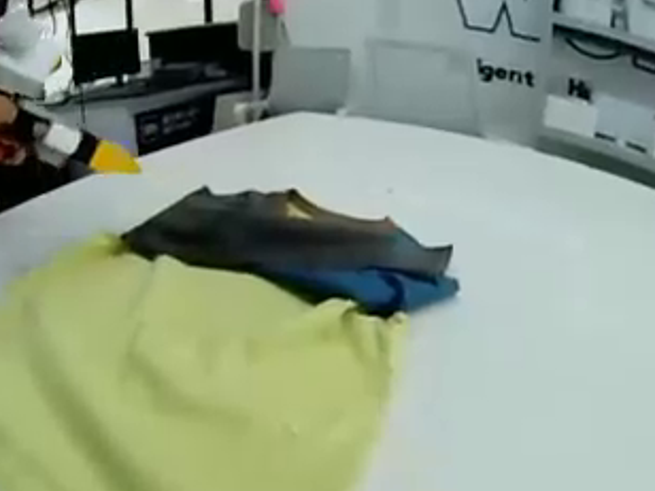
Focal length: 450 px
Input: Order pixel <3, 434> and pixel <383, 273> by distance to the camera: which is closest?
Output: pixel <3, 434>
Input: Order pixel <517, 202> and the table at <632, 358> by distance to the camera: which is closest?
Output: table at <632, 358>
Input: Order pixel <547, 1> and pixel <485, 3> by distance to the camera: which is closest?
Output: pixel <547, 1>
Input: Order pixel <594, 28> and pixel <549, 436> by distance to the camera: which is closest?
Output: pixel <549, 436>
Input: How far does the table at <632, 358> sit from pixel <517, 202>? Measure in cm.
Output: 35.6
